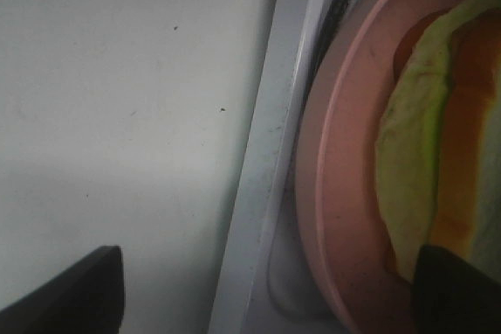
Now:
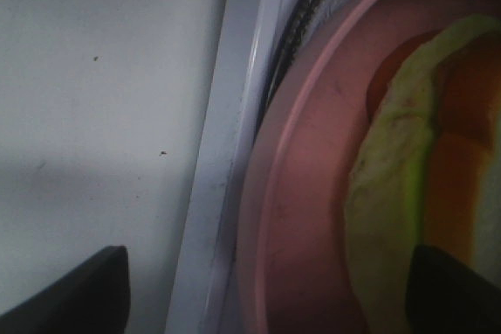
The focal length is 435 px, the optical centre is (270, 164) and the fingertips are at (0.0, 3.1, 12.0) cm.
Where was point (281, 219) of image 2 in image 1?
[328, 153]
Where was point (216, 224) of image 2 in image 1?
[273, 158]
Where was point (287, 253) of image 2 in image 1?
[329, 183]
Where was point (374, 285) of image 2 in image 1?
[398, 212]
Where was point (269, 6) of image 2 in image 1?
out of view
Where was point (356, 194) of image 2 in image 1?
[385, 135]
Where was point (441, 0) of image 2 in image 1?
out of view
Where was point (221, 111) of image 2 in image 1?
[276, 70]
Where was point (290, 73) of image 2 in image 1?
[337, 37]
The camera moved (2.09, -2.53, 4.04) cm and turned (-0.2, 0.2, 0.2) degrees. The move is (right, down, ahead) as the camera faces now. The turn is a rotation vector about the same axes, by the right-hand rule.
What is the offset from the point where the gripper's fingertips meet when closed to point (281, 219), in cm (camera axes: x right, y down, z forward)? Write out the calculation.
Match in image 1: (328, 153)
Lens distortion: small
Without the rotation = (328, 153) rotated by (0.2, -0.2, -0.2) degrees = (326, 151)
Shift in y = 151 - 219 = -68 px
Pixels from centre = 151 - 164 = -13 px
Depth = (focal length * move down - pixels from centre * move ahead) / shift = (435 * (-2.53) - (-13) * 4.04) / (-68) = (-1100.55 - (-52.52)) / (-68) = -1048.03 / (-68) = 15.4 cm
Right of the camera = (x - centre x) * depth / focal length = (281 - 270) * 15.4 / 435 = 0.4 cm
Down from the camera = (y - centre y) * depth / focal length = (219 - 164) * 15.4 / 435 = 1.9 cm
Offset = (right, down, depth) - fingertips = (0.4, 1.9, 15.4) - (0.0, 3.1, 12.0) = (0.4, -1.2, 3.4) cm
Between the fingers? no
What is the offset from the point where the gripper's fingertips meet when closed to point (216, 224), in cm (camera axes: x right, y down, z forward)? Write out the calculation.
Match in image 1: (273, 158)
Lens distortion: small
Without the rotation = (273, 158) rotated by (0.2, -0.2, -0.2) degrees = (271, 156)
Shift in y = 156 - 224 = -68 px
Pixels from centre = 156 - 164 = -8 px
Depth = (focal length * move down - pixels from centre * move ahead) / shift = (435 * (-2.53) - (-8) * 4.04) / (-68) = (-1100.55 - (-32.32)) / (-68) = -1068.23 / (-68) = 15.7 cm
Right of the camera = (x - centre x) * depth / focal length = (216 - 270) * 15.7 / 435 = -1.9 cm
Down from the camera = (y - centre y) * depth / focal length = (224 - 164) * 15.7 / 435 = 2.2 cm
Offset = (right, down, depth) - fingertips = (-1.9, 2.2, 15.7) - (0.0, 3.1, 12.0) = (-1.9, -0.9, 3.7) cm
Between the fingers? no
